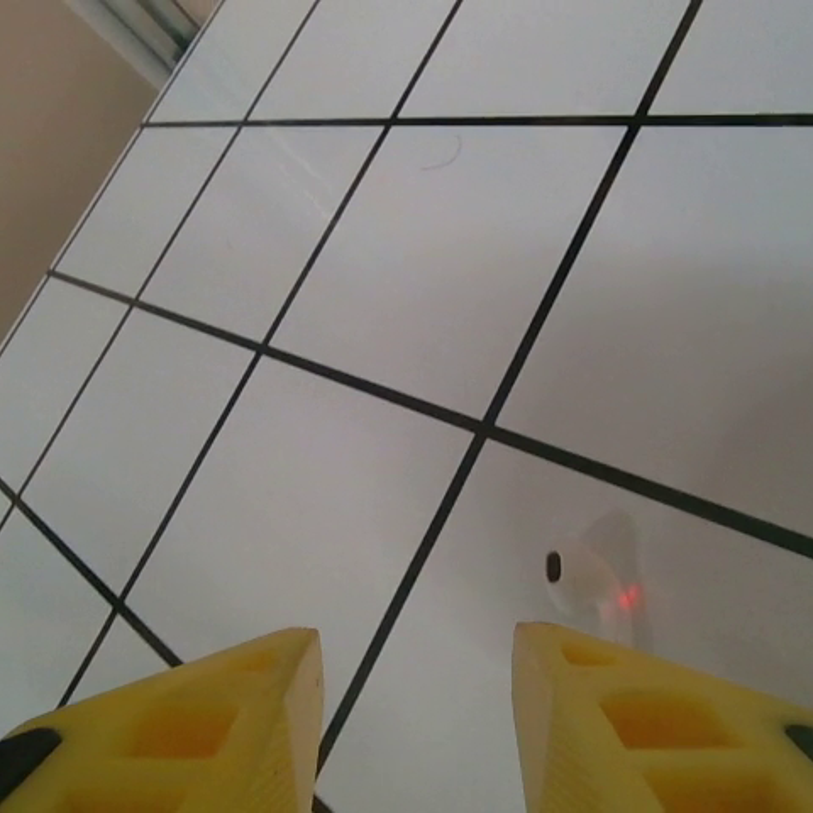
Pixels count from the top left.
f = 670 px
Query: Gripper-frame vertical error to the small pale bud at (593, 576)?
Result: down 2.5 centimetres
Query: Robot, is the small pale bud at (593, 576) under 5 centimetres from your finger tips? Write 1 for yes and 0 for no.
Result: 0
